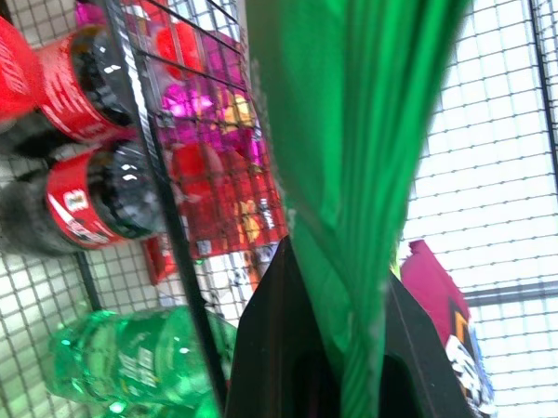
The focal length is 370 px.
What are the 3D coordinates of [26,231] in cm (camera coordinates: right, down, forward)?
(-15.7, 1.4, 22.7)

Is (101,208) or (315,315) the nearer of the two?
(315,315)

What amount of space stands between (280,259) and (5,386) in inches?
10.15

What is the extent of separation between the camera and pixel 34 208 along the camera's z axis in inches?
8.50

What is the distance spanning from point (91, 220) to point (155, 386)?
108 millimetres

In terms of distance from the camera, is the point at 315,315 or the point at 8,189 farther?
the point at 8,189

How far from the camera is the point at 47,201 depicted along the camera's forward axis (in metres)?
0.210

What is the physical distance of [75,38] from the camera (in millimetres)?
206

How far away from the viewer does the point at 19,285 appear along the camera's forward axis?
0.820ft

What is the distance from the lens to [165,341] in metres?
0.221

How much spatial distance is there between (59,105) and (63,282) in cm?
14.7

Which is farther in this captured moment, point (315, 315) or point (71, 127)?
point (71, 127)

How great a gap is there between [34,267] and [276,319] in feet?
0.876

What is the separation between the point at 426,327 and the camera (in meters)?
0.066

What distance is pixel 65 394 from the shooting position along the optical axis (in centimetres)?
25.2

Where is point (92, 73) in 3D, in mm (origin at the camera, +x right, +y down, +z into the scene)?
(-104, -76, 204)

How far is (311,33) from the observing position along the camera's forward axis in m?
0.053

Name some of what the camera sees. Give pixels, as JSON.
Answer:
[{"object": "green foil", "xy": [349, 130]}]
